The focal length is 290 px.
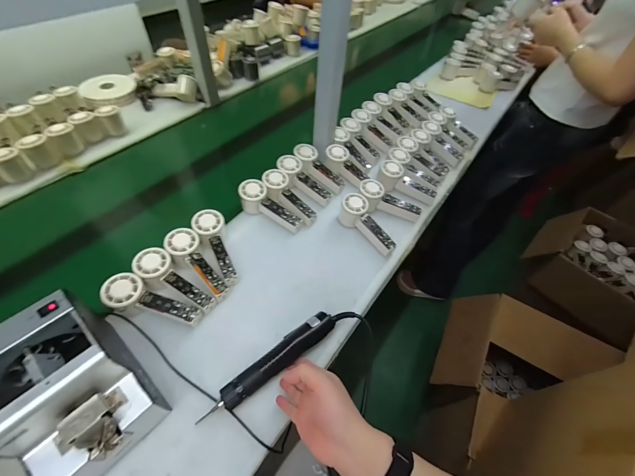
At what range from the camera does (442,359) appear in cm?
101.1

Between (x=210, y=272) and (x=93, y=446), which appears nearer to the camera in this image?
(x=93, y=446)

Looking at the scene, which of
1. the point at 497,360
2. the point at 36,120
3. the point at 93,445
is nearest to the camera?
the point at 93,445

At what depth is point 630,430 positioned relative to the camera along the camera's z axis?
0.379 metres

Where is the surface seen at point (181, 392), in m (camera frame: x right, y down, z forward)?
(-0.199, 0.227, 0.428)

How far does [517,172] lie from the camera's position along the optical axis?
95.7 centimetres

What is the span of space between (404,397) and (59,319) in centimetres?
124.0

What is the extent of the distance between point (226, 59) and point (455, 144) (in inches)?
31.12

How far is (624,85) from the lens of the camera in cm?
66.1

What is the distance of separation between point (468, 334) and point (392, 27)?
221.3cm

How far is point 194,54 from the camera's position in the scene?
2.731ft

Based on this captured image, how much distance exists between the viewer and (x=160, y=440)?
39.3 cm

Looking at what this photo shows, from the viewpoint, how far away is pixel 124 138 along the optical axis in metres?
0.787

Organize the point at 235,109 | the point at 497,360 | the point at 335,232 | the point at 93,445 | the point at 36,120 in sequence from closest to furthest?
1. the point at 93,445
2. the point at 335,232
3. the point at 36,120
4. the point at 235,109
5. the point at 497,360

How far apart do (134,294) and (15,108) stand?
68.2 centimetres

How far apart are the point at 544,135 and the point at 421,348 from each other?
0.932 m

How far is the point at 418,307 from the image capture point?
1360 millimetres

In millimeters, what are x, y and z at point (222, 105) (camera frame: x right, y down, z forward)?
(-319, -445, 981)

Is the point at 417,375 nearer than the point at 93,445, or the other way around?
the point at 93,445

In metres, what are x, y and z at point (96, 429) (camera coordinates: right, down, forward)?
(-0.248, 0.215, 0.328)

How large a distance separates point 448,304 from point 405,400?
0.447 meters

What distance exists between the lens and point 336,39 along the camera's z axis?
561mm

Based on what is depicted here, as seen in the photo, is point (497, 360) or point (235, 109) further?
point (497, 360)
